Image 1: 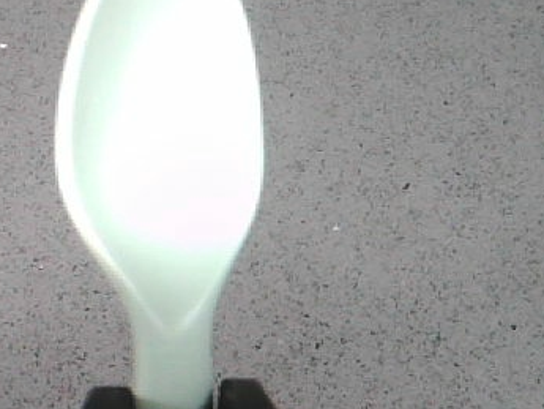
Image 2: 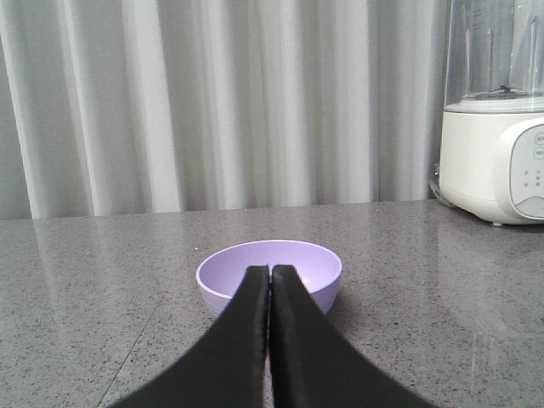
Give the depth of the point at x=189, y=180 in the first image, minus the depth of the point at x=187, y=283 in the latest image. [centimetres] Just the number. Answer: -37.9
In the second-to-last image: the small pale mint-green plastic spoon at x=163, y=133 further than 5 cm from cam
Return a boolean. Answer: true
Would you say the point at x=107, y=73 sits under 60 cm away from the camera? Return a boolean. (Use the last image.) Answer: false
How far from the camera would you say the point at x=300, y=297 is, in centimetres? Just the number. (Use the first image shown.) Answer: 44.3
